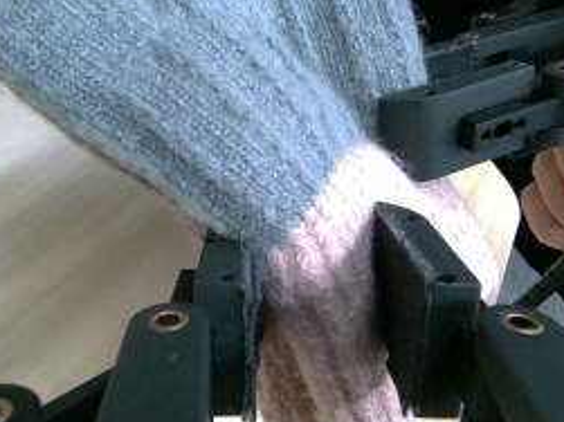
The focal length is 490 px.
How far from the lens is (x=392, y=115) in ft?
0.41

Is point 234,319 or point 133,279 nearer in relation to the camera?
point 234,319

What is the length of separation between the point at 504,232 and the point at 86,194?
30.6cm

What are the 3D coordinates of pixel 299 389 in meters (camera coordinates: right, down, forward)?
(0.003, 0.035, 0.094)

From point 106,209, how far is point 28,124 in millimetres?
43

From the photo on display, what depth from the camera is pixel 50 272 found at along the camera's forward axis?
164 mm

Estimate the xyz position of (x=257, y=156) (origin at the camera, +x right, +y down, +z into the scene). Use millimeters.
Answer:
(-4, -10, 87)

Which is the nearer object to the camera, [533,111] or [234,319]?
[234,319]

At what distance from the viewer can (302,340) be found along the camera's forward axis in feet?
0.29

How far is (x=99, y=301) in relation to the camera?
0.561 ft

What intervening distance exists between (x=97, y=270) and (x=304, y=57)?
10.7cm

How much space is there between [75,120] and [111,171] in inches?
4.72

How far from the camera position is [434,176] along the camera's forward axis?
12.5 cm

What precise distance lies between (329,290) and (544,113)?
3.16 inches

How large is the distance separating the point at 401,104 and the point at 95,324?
0.404ft

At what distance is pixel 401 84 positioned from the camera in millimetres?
129

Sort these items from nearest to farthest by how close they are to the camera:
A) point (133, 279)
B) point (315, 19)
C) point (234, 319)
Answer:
point (234, 319), point (315, 19), point (133, 279)

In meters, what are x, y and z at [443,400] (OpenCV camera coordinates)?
(0.025, 0.030, 0.077)

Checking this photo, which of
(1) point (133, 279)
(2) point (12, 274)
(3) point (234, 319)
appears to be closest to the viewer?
(3) point (234, 319)

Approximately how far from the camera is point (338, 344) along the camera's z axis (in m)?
0.09

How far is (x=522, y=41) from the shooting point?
0.518ft

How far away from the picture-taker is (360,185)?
101 mm

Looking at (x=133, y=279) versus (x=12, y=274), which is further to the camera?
(x=133, y=279)
